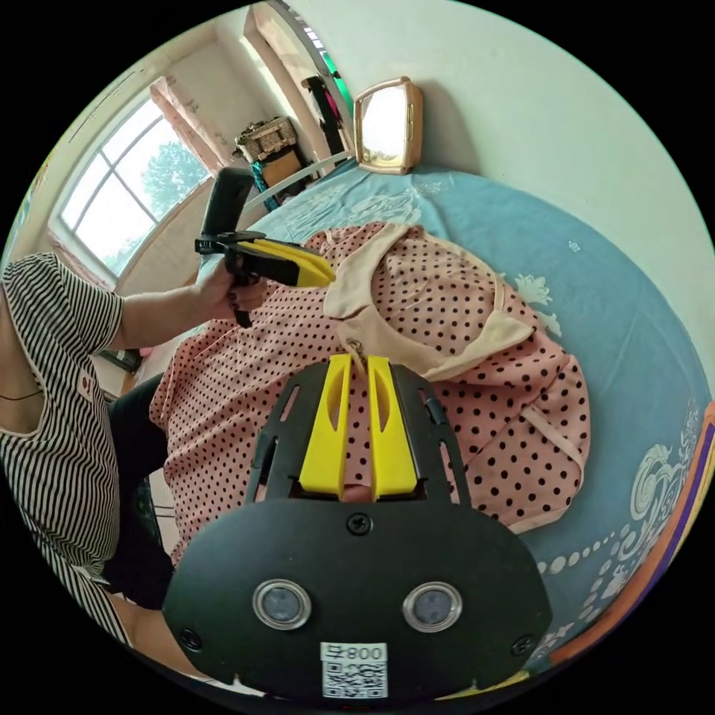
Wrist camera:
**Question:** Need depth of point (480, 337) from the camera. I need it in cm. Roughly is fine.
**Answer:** Approx. 20 centimetres.

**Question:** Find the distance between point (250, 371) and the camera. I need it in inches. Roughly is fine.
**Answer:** Approx. 12 inches.

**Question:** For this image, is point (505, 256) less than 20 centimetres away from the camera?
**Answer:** Nope.

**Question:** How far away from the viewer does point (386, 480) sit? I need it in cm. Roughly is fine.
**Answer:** Approx. 6 centimetres.

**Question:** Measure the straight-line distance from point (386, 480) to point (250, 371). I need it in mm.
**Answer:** Approx. 302 millimetres.

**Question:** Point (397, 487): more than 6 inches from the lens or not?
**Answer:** Nope.

